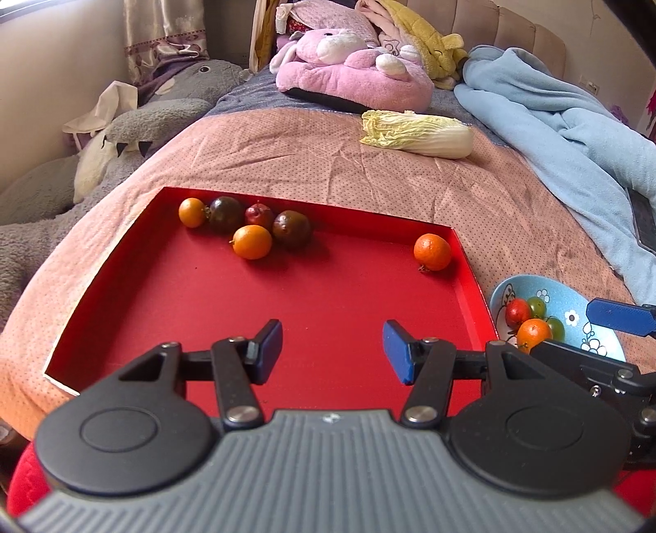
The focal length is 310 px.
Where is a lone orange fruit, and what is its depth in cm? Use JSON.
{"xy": [431, 251], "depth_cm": 29.5}
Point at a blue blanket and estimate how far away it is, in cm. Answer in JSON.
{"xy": [574, 135], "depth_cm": 50.9}
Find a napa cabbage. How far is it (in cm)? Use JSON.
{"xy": [418, 133], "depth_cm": 49.0}
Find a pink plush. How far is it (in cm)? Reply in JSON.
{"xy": [353, 70], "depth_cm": 56.7}
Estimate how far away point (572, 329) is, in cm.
27.7
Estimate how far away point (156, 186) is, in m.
0.347
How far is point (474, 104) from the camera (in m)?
0.790
